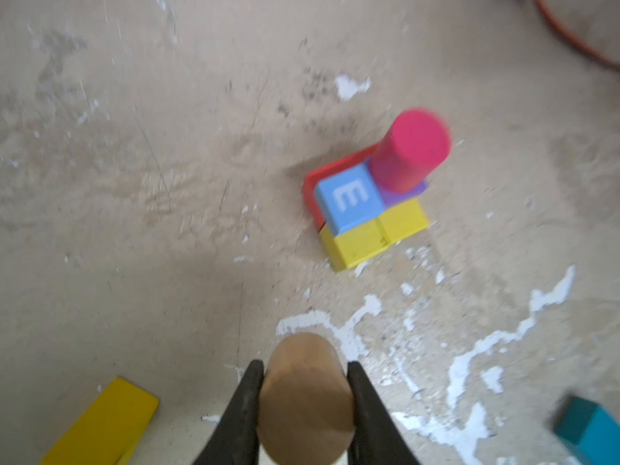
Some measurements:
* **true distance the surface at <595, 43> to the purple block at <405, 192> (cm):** 29.8
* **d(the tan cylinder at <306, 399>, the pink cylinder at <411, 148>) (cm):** 10.5
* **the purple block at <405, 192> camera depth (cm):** 14.9
